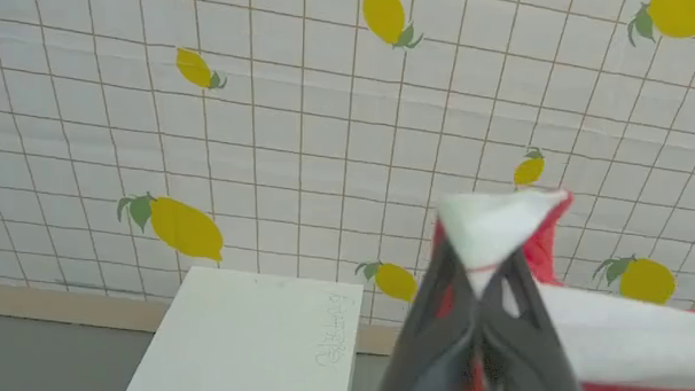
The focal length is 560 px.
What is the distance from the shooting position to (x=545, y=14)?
0.507m

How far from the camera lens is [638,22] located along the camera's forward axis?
49.9 centimetres

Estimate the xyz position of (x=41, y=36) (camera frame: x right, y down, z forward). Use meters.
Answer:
(-0.284, -0.151, 0.587)

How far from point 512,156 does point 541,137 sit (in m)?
0.039

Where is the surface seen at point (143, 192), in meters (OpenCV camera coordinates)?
(-0.225, -0.004, 0.685)

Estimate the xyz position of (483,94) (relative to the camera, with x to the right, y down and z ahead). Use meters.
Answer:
(0.138, -0.105, 0.561)

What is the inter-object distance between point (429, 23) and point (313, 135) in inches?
6.77

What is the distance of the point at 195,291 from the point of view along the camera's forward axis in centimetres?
72.1

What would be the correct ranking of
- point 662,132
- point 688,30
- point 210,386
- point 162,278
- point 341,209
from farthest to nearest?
point 162,278 → point 341,209 → point 210,386 → point 662,132 → point 688,30

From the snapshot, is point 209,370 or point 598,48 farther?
point 209,370

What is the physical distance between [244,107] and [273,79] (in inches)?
1.77

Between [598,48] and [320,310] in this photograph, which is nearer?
[598,48]

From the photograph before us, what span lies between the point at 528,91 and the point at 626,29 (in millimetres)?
111

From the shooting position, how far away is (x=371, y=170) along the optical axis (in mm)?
631

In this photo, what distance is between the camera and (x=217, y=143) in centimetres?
63.5

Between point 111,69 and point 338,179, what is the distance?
24.5cm

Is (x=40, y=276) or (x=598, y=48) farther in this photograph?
(x=40, y=276)

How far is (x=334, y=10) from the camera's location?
53.4 cm

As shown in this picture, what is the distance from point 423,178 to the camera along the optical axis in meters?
0.628

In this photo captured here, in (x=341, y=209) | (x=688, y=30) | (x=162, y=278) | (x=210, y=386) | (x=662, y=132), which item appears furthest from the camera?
(x=162, y=278)

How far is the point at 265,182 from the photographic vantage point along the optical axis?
65.7cm

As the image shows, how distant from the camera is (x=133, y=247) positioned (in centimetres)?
73.7

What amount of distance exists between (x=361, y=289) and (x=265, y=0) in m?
0.369
